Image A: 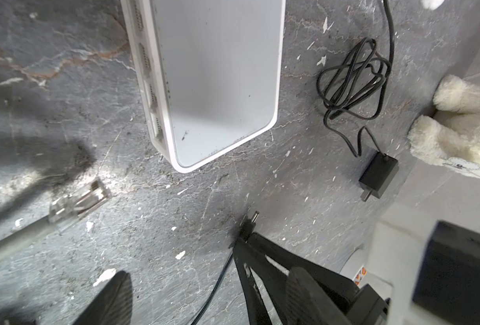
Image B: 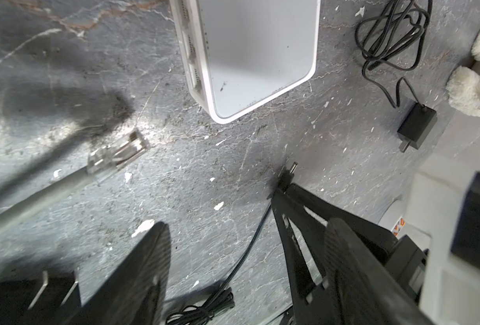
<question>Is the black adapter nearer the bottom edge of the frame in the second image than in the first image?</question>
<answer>no</answer>
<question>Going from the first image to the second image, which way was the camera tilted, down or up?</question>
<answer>down</answer>
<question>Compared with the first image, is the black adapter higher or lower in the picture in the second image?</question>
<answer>higher</answer>
